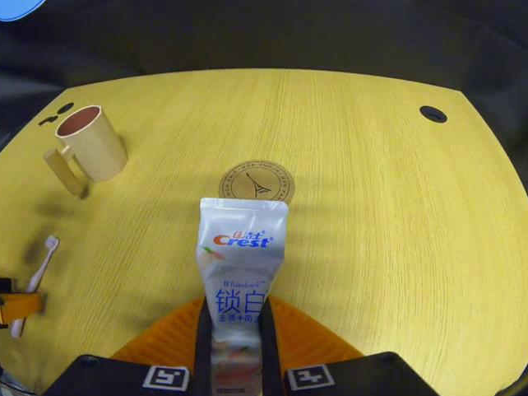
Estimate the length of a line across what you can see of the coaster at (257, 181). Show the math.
Actual size ≈ 8.6 cm
Edge pixels: (223, 177), (292, 183)
Size in the image = sqrt((292 - 223)^2 + (183 - 177)^2) = 69 px
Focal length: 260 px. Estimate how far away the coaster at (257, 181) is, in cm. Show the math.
Depth = focal length * actual size / size in the image = 260 * 8.6 / 69 = 32.4 cm
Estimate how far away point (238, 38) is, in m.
0.455
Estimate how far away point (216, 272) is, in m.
0.119
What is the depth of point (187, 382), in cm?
6.0
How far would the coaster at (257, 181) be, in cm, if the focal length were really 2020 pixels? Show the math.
Depth = focal length * actual size / size in the image = 2020 * 8.6 / 69 = 251.8 cm
